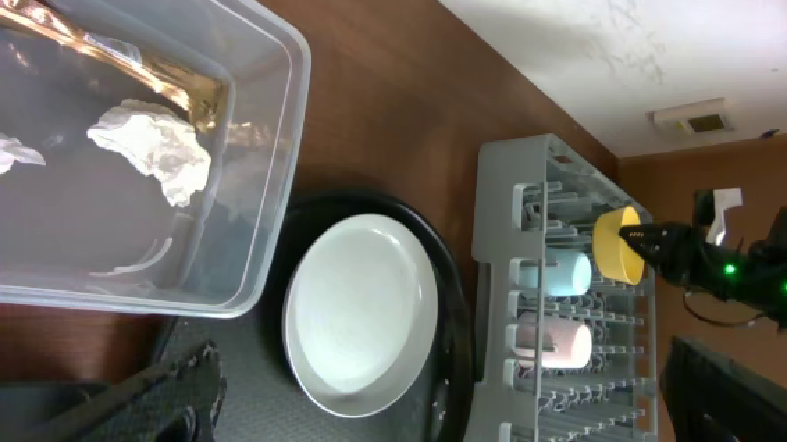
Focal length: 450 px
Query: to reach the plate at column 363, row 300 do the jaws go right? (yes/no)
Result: no
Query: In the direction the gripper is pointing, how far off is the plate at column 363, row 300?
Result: 0.288 m
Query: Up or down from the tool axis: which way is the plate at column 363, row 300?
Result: down
